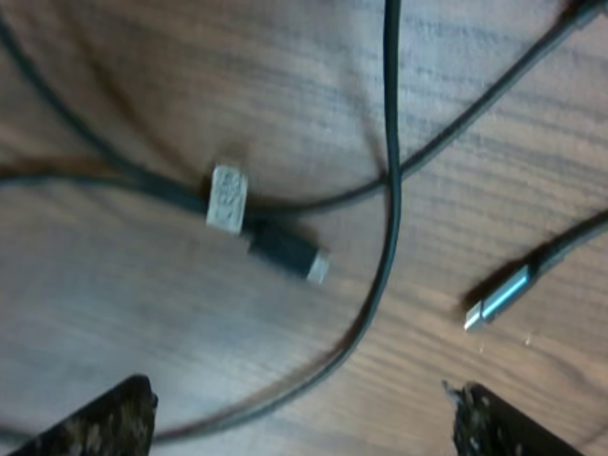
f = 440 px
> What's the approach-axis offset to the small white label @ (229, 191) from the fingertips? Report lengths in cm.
~5.5 cm
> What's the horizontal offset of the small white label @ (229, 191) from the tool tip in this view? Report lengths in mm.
23 mm to the left
